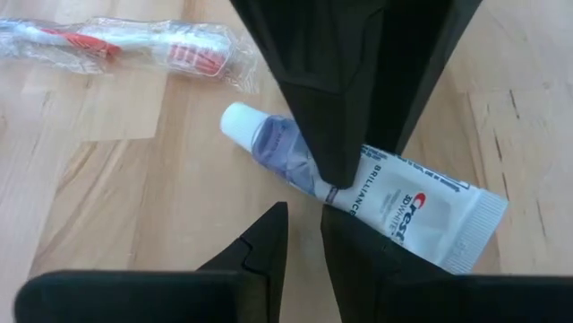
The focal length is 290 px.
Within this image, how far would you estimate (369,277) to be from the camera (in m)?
0.063

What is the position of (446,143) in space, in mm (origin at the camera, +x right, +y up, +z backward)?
(67, 8, -119)

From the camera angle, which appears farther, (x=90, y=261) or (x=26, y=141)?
(x=26, y=141)

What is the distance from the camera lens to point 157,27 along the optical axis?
168 mm

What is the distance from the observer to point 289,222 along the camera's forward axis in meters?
0.116

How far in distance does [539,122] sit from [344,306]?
0.356 feet

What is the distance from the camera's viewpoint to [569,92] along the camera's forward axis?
0.390 feet

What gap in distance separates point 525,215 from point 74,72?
231 mm

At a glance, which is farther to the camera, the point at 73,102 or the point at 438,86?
the point at 73,102

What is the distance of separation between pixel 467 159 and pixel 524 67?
0.174 feet

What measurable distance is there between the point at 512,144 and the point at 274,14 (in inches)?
4.31

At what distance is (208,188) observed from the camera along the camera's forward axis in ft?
0.418

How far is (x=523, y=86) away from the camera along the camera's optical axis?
4.84 inches

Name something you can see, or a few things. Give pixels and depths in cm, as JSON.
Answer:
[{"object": "wrapped red-and-white toothbrush", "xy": [135, 45], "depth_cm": 16.6}]

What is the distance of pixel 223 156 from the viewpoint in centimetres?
13.2

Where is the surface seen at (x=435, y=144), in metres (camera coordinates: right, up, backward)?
(0.063, 0.008, -0.119)

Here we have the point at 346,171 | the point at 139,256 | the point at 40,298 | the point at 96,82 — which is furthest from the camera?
the point at 96,82

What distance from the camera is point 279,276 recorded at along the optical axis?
0.082 meters
